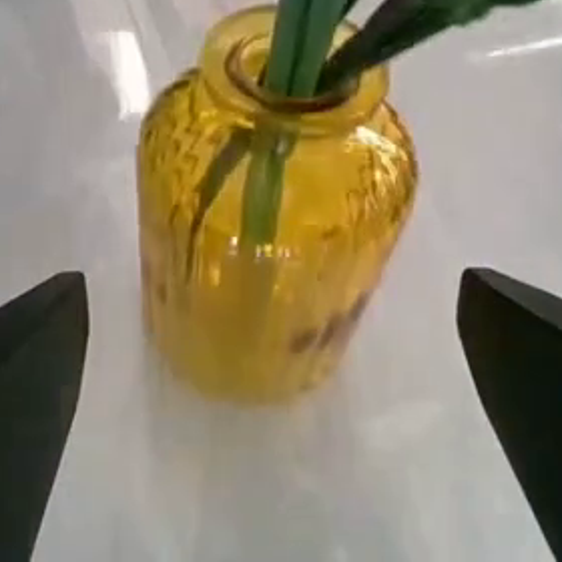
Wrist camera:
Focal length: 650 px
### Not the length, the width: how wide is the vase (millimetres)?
Somewhere near 57 mm.

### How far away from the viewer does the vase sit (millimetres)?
I'd estimate 139 mm.

